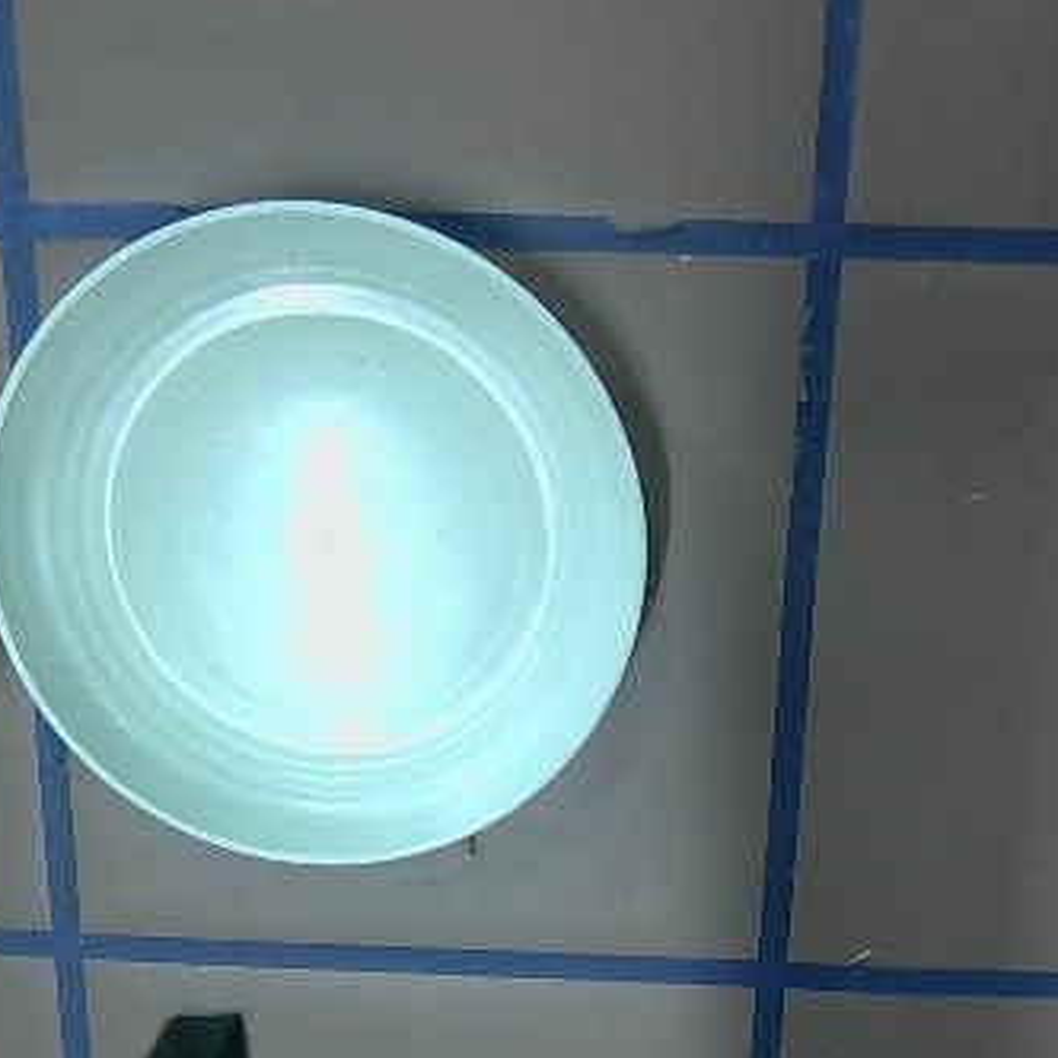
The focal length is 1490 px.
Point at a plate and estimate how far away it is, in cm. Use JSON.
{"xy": [313, 492], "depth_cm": 45.3}
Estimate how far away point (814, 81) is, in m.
0.421
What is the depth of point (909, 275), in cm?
43.5
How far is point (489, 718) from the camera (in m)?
0.465
